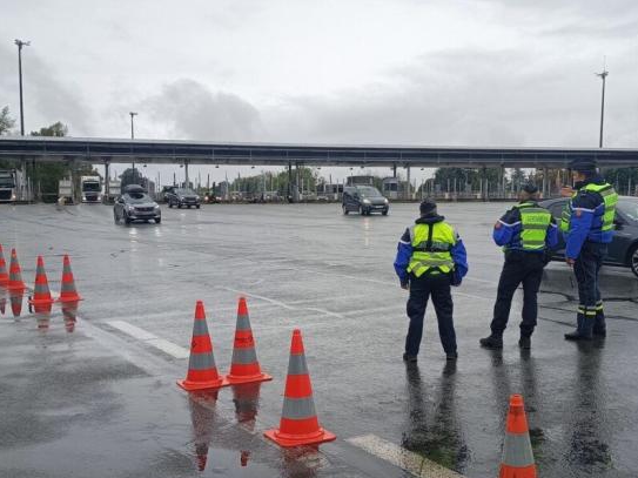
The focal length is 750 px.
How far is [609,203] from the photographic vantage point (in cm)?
812

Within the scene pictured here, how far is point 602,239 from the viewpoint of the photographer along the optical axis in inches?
316

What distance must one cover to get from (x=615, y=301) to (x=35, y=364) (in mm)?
7806

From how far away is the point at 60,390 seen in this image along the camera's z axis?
255 inches

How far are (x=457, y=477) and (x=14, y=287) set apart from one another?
34.5ft

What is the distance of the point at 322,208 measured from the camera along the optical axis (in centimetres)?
5944

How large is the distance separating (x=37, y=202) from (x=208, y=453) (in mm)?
76724

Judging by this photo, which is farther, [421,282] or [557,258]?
[557,258]

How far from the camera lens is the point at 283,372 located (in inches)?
273

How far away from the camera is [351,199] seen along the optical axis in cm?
4413

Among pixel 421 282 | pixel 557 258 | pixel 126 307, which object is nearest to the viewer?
pixel 421 282

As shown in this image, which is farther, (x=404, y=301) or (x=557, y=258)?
(x=557, y=258)

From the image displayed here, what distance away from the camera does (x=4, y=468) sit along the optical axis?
4.70 meters

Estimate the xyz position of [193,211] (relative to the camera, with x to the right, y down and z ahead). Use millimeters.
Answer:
(-8443, -1814, 50727)

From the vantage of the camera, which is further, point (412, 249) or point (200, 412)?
point (412, 249)

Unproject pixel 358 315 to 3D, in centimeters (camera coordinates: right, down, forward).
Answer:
(53, 101, 985)

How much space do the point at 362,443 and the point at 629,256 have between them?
9.86 m

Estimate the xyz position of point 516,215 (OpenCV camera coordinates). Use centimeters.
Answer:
(209, -25, 784)

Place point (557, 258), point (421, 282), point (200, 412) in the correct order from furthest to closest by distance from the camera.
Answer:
point (557, 258) → point (421, 282) → point (200, 412)

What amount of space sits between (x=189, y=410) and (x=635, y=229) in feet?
33.0

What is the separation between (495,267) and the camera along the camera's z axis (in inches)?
609

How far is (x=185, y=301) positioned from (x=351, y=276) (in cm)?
378

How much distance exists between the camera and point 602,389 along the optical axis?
6.18m
